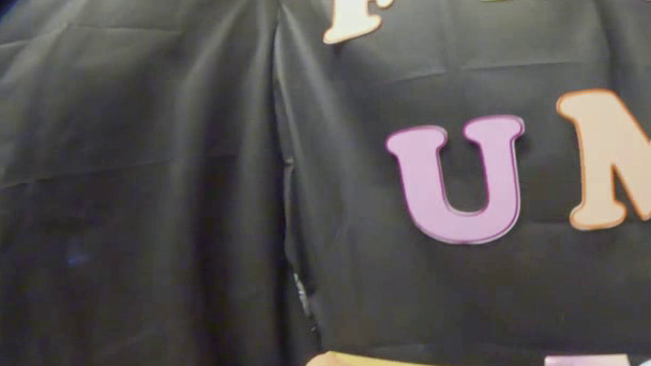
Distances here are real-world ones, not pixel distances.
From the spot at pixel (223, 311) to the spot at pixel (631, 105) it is 105 cm.
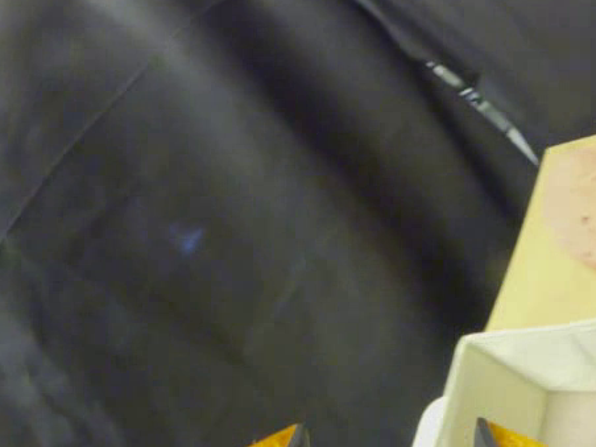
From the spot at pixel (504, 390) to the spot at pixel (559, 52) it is 60 cm.
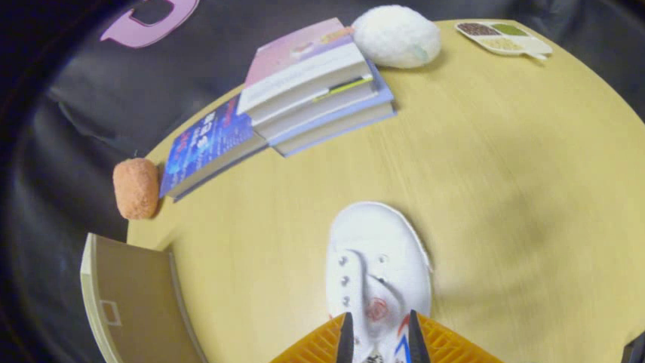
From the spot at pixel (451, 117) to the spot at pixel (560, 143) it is 14 cm.
